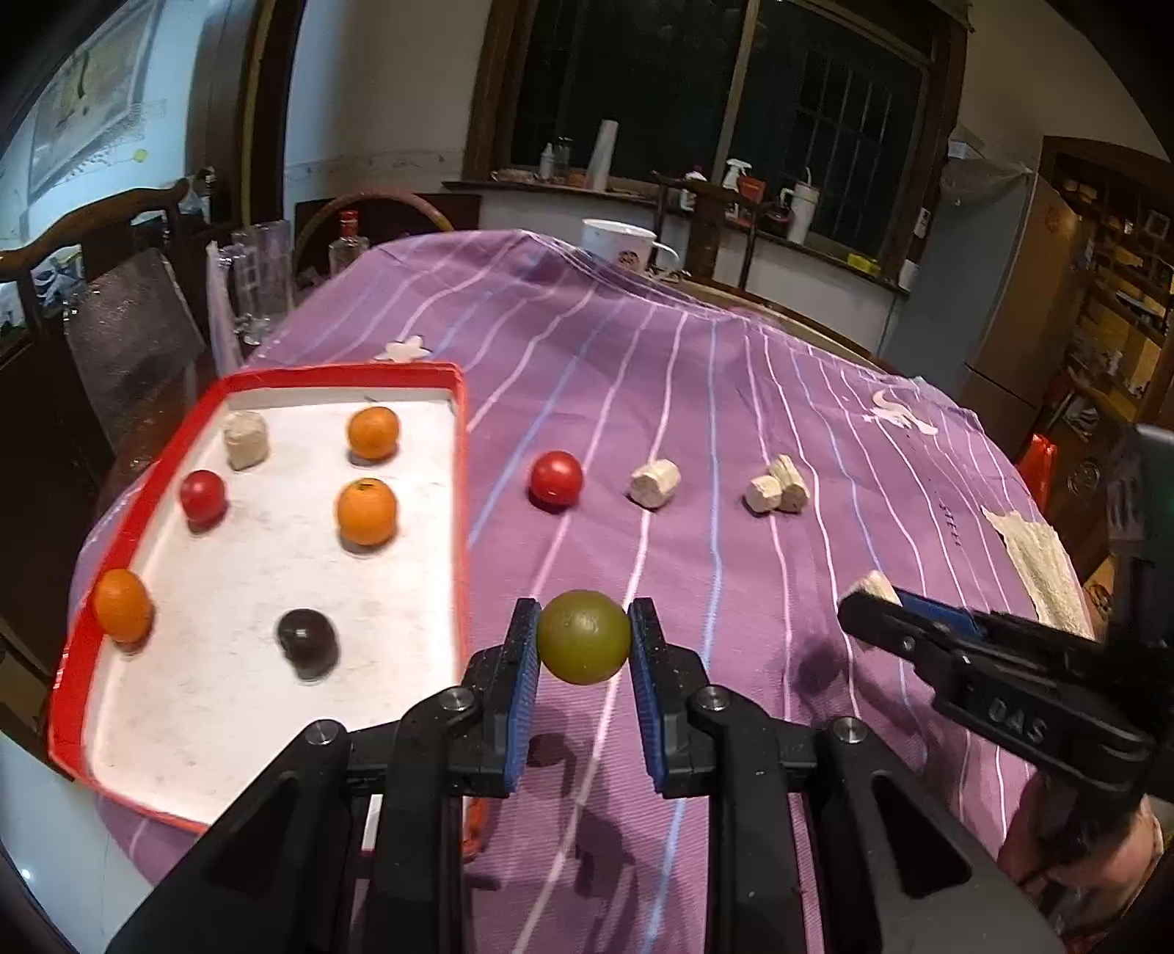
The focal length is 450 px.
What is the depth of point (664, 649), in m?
0.099
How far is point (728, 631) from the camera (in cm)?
20.9
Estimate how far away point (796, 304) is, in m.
1.563
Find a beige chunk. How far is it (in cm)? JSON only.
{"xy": [246, 439], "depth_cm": 22.3}
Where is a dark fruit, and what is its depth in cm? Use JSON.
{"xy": [307, 639], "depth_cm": 14.7}
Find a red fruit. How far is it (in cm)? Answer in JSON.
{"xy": [556, 478], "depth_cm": 24.6}
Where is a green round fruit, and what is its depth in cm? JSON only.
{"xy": [584, 637], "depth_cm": 11.0}
